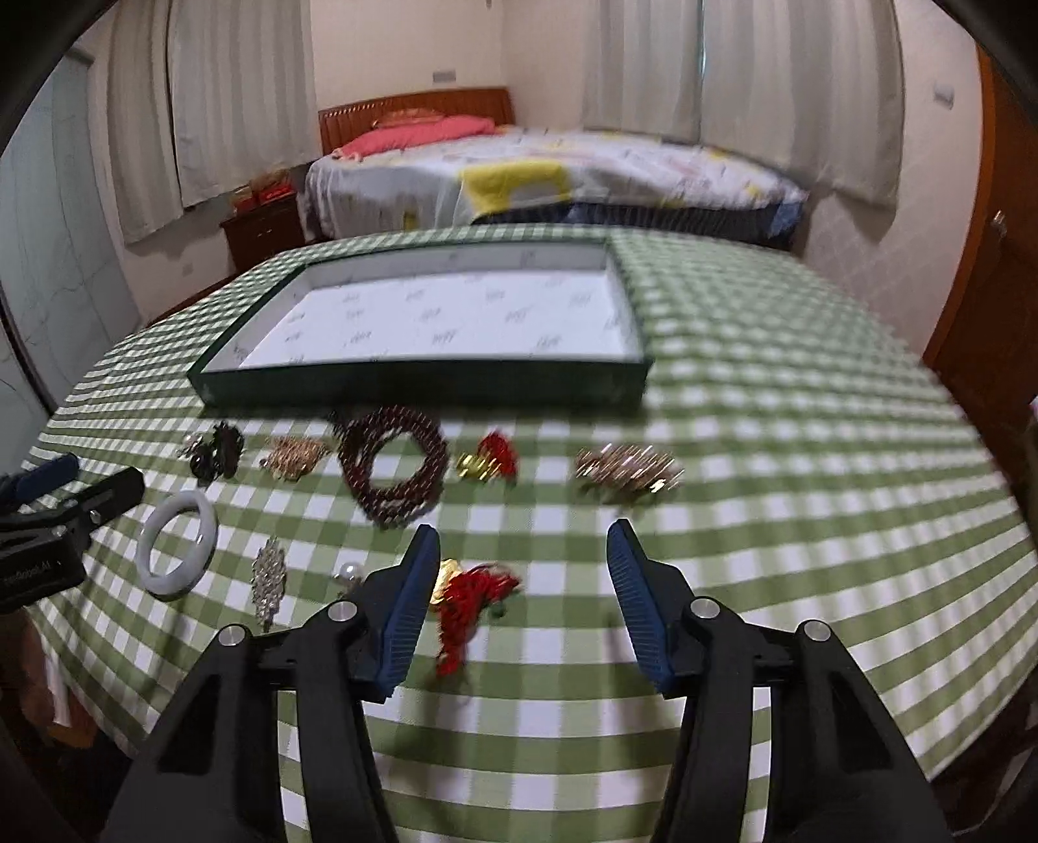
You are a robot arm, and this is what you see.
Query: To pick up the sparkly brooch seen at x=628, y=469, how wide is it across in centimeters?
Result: about 2.3 cm
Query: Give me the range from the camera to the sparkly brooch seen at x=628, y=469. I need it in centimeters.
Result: about 17.6 cm
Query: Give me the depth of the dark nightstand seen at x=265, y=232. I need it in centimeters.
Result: about 161.7 cm
